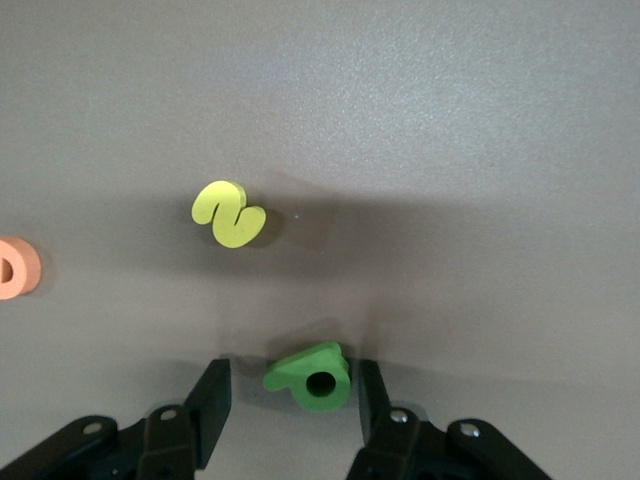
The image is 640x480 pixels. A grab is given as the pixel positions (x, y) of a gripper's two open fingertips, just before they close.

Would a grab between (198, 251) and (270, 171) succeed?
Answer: Yes

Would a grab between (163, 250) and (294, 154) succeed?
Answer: Yes

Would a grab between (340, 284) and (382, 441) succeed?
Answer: No

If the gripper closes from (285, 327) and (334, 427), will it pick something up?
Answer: Yes

